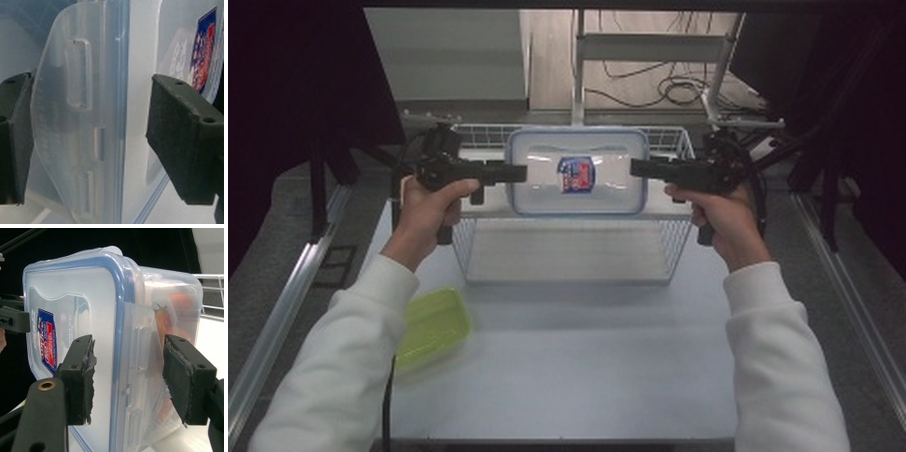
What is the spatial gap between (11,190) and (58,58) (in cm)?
5.3

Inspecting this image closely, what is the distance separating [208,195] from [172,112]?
2.7 cm

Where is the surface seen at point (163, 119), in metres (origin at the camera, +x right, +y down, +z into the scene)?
(0.017, 0.003, 0.105)

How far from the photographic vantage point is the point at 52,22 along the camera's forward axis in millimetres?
115

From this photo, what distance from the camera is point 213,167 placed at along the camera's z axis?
0.283ft

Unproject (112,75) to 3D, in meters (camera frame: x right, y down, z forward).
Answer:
(0.000, -0.013, 0.107)

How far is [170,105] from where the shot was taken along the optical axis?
0.331 ft

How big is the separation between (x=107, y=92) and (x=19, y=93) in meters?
0.032

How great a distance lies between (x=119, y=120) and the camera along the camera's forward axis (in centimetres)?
11.2

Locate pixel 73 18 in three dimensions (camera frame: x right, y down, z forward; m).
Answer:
(-0.014, -0.033, 0.103)

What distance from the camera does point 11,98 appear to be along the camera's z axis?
91 mm

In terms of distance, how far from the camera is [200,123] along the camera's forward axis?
84 mm

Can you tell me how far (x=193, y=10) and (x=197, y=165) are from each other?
0.131m

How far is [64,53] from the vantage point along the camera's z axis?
11.0 centimetres

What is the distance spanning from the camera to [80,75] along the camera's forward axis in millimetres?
110

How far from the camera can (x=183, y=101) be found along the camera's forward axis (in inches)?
3.72
